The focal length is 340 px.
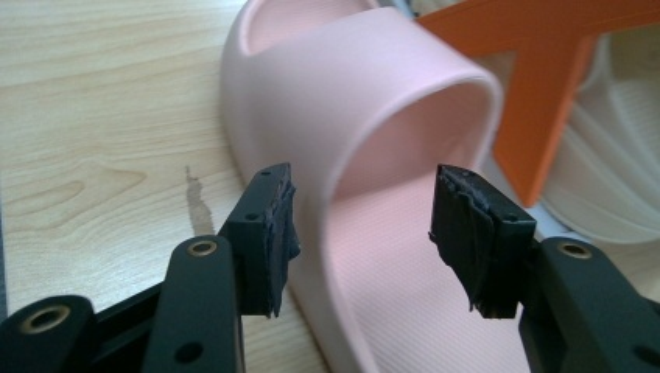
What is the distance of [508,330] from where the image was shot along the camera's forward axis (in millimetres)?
168

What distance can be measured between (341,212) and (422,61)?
0.085 meters

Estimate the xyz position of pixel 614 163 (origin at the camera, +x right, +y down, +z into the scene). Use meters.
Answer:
(0.136, -0.010, 0.159)

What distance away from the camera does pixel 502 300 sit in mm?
78

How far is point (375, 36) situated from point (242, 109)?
0.065m

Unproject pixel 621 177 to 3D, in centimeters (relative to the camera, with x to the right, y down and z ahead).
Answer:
(13.9, -0.4, 15.8)

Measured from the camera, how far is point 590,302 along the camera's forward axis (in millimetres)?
54

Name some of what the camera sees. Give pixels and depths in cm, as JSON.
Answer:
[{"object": "orange rack leg", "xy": [545, 94], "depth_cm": 16.0}]

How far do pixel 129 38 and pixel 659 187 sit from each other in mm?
278

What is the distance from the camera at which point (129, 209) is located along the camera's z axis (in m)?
0.151

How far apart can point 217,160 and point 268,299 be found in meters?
0.110

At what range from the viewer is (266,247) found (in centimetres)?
7.5

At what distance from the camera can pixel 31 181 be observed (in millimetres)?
146

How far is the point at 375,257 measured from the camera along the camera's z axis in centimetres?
16.8

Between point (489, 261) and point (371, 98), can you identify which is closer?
point (489, 261)

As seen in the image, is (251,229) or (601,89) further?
(601,89)

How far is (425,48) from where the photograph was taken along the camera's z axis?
12.3 centimetres
